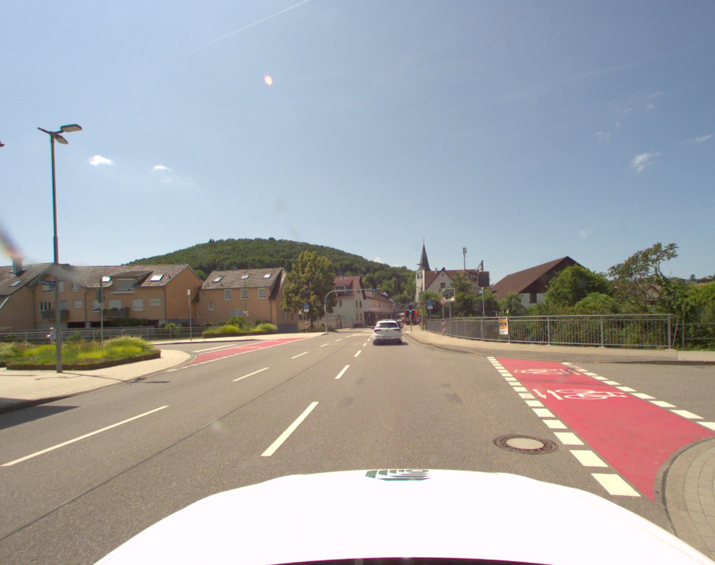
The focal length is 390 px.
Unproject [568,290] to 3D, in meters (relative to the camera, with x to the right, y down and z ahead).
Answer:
(22.36, 0.82, 39.22)

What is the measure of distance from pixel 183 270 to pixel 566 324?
53.3 metres

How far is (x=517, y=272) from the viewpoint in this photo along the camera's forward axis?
72507 millimetres

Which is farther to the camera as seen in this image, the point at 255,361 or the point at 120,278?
the point at 120,278

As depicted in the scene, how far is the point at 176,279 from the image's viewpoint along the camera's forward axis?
5628 cm

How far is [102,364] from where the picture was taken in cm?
1495

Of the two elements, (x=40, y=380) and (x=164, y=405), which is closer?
(x=164, y=405)

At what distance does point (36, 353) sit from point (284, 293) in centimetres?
3276

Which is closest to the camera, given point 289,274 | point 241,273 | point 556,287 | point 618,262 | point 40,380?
point 40,380

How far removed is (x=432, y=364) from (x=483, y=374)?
262 cm

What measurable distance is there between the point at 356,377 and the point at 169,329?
148 feet

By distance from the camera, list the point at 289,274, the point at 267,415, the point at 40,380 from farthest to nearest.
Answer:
the point at 289,274, the point at 40,380, the point at 267,415

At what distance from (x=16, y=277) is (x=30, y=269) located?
7.38ft

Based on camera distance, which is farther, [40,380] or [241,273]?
[241,273]

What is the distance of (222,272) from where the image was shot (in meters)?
62.4

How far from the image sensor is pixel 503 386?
8.26 metres

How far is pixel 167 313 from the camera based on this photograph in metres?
54.1

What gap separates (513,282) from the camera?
63998 mm

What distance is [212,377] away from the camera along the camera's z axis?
38.5ft

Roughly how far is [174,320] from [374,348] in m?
43.3

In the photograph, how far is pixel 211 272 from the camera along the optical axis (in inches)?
2491

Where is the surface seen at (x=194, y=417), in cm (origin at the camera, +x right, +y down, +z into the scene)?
(-266, 222, 645)

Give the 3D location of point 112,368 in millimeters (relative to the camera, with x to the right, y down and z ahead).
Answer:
(-8851, 3153, 14722)
